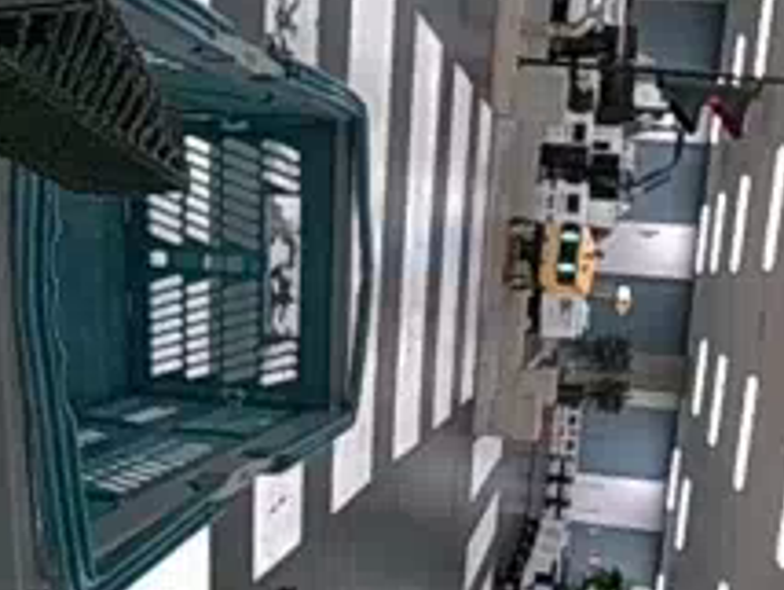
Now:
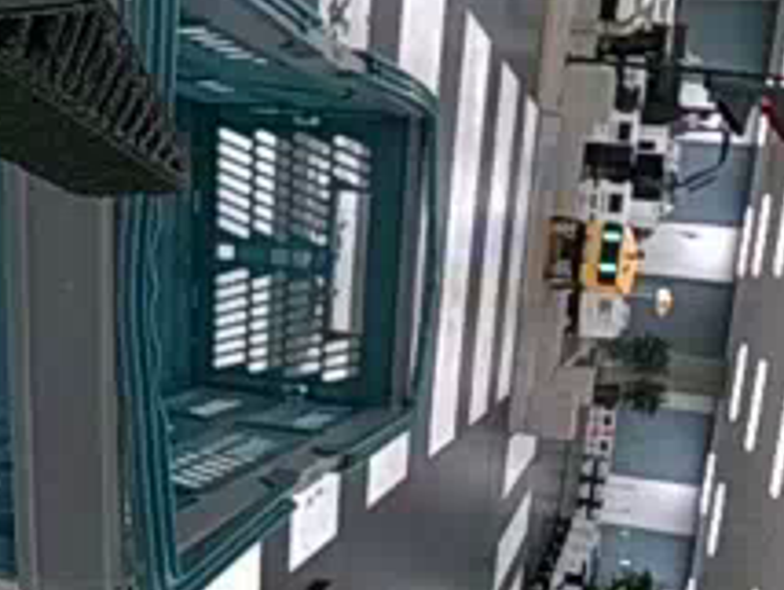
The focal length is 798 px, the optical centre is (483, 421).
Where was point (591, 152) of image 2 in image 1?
[547, 153]
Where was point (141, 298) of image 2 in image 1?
[41, 302]
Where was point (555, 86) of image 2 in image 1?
[507, 88]
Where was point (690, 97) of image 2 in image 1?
[643, 97]
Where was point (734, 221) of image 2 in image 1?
[690, 219]
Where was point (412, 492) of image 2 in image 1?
[377, 498]
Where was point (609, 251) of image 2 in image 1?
[568, 251]
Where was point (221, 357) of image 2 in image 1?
[158, 364]
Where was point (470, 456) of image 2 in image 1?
[436, 460]
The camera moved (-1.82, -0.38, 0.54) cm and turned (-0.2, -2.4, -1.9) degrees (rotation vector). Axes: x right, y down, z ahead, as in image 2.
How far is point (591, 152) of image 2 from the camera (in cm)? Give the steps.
In image 1: (547, 153)
Lens distortion: small
Without the rotation = (547, 153) rotated by (0.2, 2.4, 1.9) degrees = (590, 152)
Parallax in x = 590 - 591 = -1 px, too small to triangulate
Estimated depth ~ 864.5 cm
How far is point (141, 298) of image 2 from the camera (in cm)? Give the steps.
In image 1: (41, 302)
Lens distortion: small
Without the rotation = (41, 302) rotated by (0.2, 2.4, 1.9) degrees = (88, 288)
Parallax in x = 88 - 141 = -53 px
Pixels from centre = 88 - 483 = -395 px
Depth = (focal length * move right - pixels from centre * move ahead) / parallax = (798 * (-1.82) - (-395) * 0.54) / (-53) = (-1452.36 - (-213.3)) / (-53) = -1239.06 / (-53) = 23.4 cm
